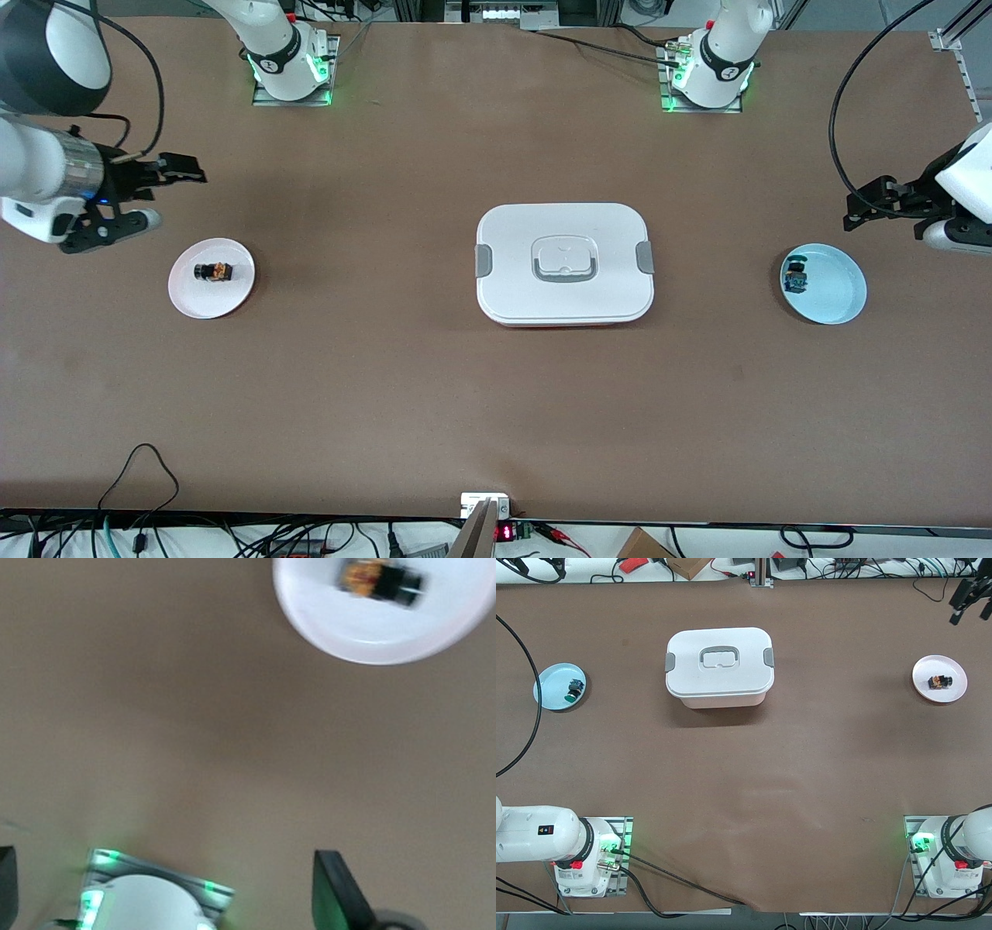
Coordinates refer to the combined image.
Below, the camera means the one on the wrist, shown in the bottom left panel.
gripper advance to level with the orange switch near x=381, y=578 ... 268 mm
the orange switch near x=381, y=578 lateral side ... Right
